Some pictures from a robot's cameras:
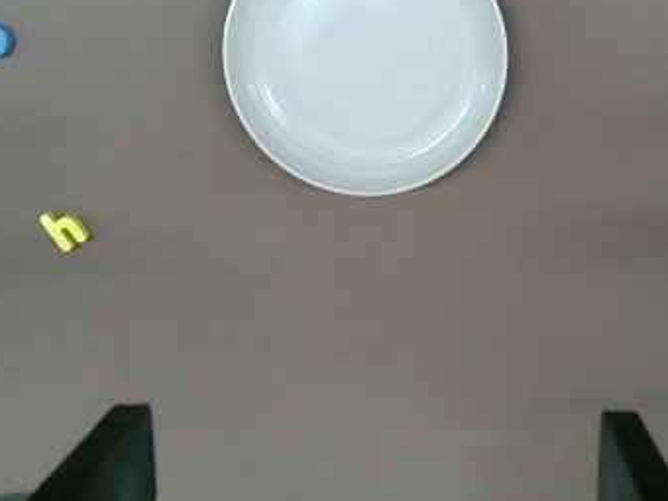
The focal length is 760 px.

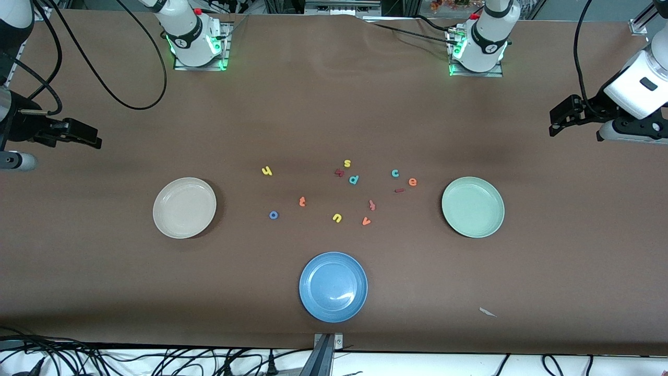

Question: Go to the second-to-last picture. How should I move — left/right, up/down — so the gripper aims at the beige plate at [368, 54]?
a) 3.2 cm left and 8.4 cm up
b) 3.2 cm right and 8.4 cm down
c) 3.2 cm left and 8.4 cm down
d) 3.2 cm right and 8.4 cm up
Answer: a)

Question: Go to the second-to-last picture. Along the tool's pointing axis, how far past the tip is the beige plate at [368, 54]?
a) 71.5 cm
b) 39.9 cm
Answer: b)

